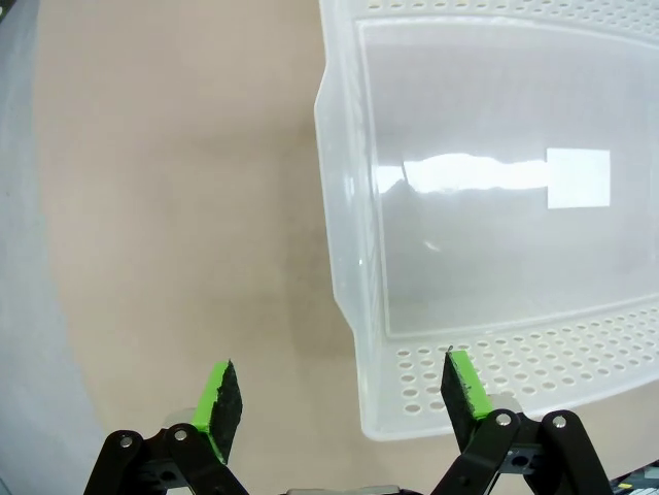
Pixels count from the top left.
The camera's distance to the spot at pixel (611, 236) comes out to 19.4 centimetres.
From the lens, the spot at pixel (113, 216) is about 22.0 centimetres away.
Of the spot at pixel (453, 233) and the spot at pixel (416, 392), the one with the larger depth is the spot at pixel (453, 233).
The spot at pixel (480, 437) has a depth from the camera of 8.6 centimetres.
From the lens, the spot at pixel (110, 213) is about 22.0 centimetres away.
